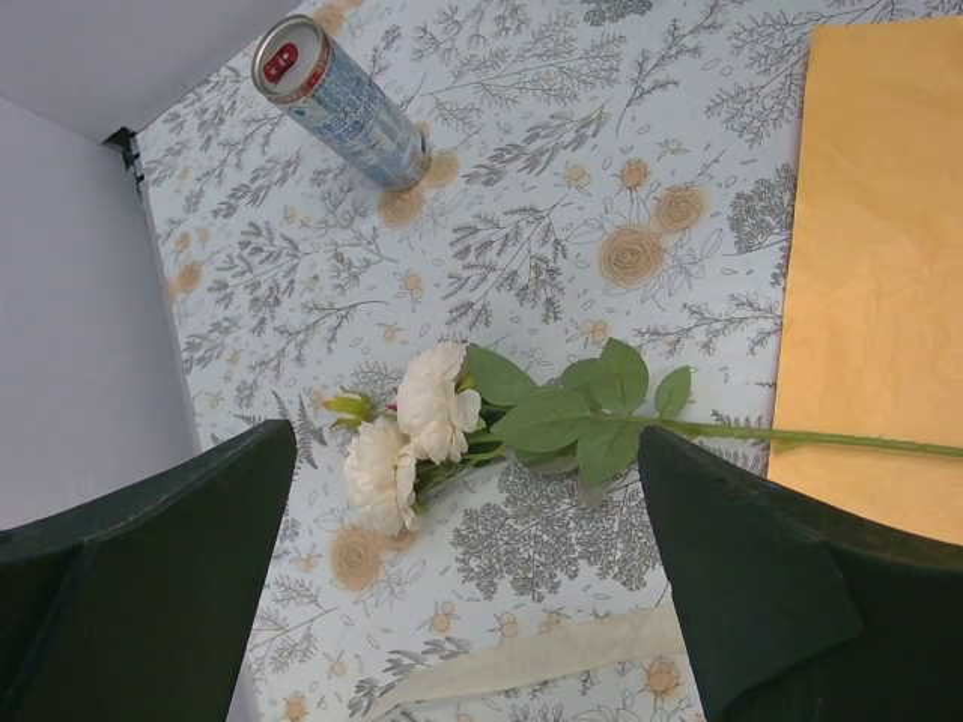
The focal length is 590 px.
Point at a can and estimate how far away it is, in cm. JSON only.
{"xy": [303, 71], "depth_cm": 33.1}
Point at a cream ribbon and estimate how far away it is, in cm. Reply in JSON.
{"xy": [647, 632], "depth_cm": 33.6}
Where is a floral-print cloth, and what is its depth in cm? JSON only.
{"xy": [607, 191], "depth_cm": 38.8}
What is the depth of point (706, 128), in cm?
36.8
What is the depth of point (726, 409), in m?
0.34
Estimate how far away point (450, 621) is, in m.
0.39
